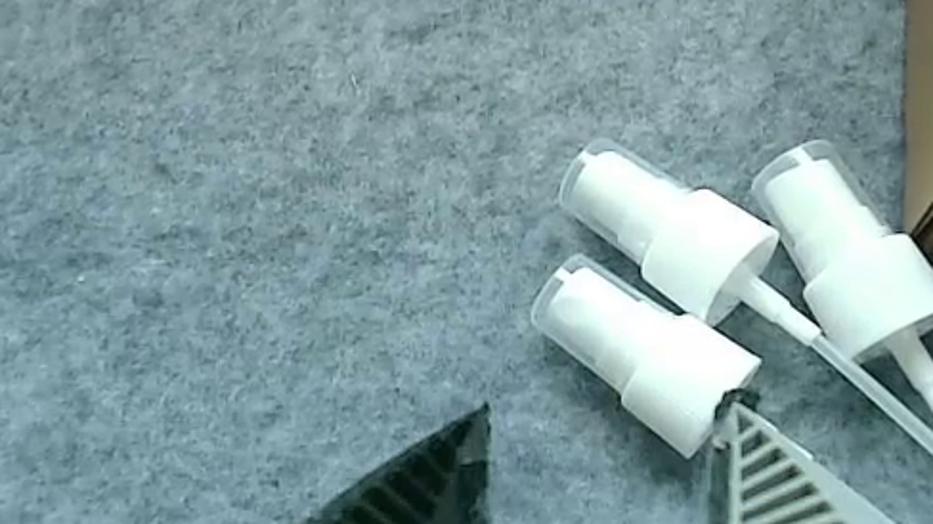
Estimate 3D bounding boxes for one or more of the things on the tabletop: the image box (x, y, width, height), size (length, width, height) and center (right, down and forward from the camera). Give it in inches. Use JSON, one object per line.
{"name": "white spray pump", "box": [532, 256, 229, 201], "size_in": [1.6, 0.8, 0.8], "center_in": [1.3, 0.7, 6.5]}

